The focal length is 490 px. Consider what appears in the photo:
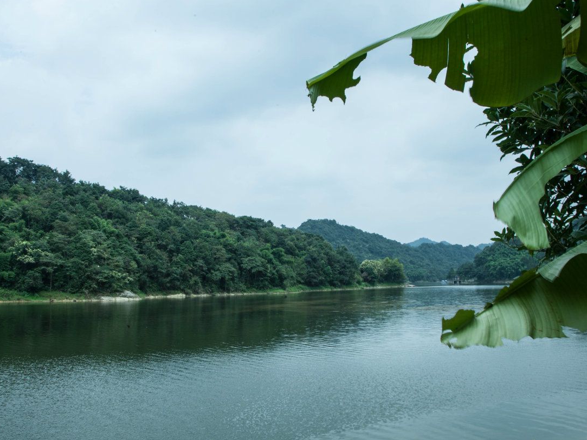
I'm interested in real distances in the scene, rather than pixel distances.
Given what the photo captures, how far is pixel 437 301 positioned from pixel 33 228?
5346 cm

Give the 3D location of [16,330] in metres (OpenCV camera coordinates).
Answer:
(-17.80, 7.14, 30.79)

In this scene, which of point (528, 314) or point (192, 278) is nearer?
point (528, 314)

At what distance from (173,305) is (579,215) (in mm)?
55196

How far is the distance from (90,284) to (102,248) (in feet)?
16.6

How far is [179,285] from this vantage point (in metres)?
71.4

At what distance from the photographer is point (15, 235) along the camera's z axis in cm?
5787

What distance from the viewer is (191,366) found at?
71.0 ft

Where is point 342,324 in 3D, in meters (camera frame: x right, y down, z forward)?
(3.68, 7.97, 36.96)

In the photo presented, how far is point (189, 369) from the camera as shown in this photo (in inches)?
831

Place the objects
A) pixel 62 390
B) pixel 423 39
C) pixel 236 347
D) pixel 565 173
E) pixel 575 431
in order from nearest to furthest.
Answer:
pixel 423 39 < pixel 565 173 < pixel 575 431 < pixel 62 390 < pixel 236 347

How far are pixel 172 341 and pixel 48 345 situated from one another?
659 centimetres

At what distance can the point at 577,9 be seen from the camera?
2948 millimetres

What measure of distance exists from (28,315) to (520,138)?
1746 inches

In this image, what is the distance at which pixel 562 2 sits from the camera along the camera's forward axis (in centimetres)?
305

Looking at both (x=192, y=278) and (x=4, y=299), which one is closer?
(x=4, y=299)

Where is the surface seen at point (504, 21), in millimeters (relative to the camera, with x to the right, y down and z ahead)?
(802, -752, 1904)

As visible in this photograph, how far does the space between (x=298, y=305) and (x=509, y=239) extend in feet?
169

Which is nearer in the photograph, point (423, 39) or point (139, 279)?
point (423, 39)

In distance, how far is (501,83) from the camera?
1.99 meters

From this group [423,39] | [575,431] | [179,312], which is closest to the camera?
[423,39]

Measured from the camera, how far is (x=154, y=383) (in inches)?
737

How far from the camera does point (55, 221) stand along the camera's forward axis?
64401 millimetres
